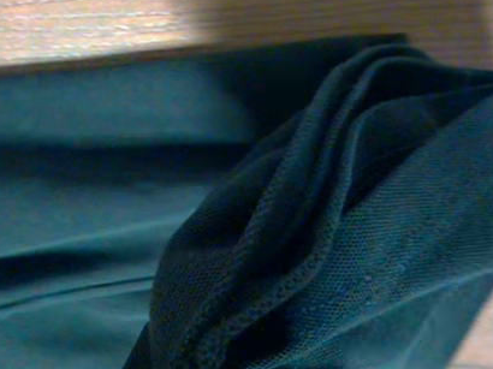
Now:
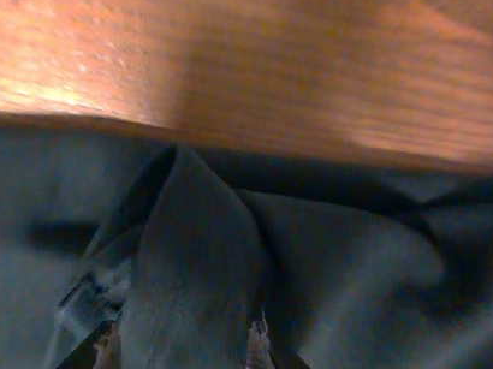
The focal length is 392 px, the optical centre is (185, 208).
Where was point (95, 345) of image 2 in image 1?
on the gripper
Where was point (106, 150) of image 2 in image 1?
out of view
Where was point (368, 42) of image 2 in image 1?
out of view
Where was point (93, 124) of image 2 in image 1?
out of view
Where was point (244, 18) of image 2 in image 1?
out of view
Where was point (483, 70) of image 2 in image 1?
out of view
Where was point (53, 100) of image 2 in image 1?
out of view
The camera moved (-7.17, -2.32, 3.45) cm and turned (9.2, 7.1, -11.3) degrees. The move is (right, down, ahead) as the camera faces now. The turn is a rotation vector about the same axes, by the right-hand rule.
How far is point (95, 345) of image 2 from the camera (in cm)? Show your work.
Match in image 1: it moves with the camera, so can't triangulate
Depth ≈ 7.8 cm
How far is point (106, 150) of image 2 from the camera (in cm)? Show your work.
Match in image 1: out of view, so can't triangulate
Depth ≈ 13.7 cm
